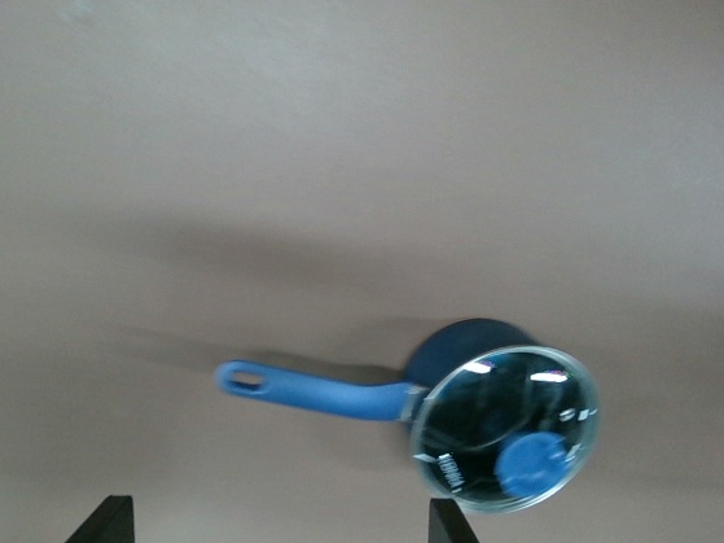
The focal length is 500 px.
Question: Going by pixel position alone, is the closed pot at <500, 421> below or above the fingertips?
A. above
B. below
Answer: A. above

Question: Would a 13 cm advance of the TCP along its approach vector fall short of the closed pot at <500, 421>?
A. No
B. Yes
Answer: B. Yes

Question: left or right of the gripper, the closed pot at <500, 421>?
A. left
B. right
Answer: B. right

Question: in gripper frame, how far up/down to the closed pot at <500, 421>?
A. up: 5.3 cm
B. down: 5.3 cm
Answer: B. down: 5.3 cm

